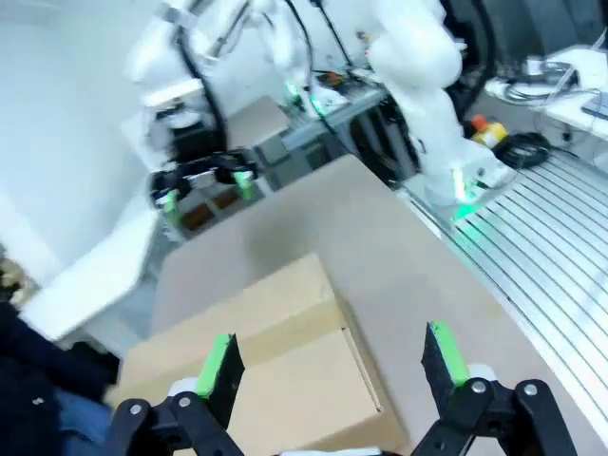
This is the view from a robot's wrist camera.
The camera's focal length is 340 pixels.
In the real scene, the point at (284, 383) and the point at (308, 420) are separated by 2 in, point to point.
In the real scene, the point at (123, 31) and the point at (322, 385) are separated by 120 in, point to point.
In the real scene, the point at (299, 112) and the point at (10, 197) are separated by 65 in, point to point.
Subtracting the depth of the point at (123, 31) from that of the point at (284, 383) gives -76 in.
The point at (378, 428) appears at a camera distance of 11 in.
